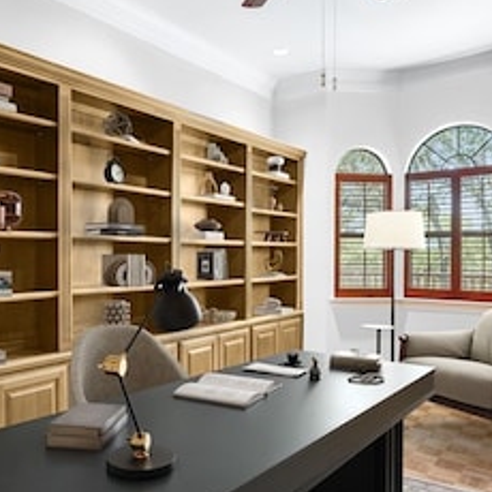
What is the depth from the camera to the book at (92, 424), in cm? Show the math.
Edge pixels: (47, 426), (125, 426)
Real size across the view ~ 20.5 cm
Size in the image = 125 - 47 = 78 px
Focal length ~ 550 px
Distance from the camera = focal length * real size / size in the image = 550 * 20.5 / 78 = 144.6 cm
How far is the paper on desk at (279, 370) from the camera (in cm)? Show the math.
Edge pixels: (245, 366), (307, 374)
Real size across the view ~ 26.4 cm
Size in the image = sqrt((307 - 245)**2 + (374 - 366)**2) = 63 px
Distance from the camera = focal length * real size / size in the image = 550 * 26.4 / 63 = 230.5 cm
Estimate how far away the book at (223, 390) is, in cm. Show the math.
Edge pixels: (180, 384), (267, 395)
Real size across the view ~ 31.3 cm
Size in the image = sqrt((267 - 180)**2 + (395 - 384)**2) = 88 px
Distance from the camera = focal length * real size / size in the image = 550 * 31.3 / 88 = 195.6 cm
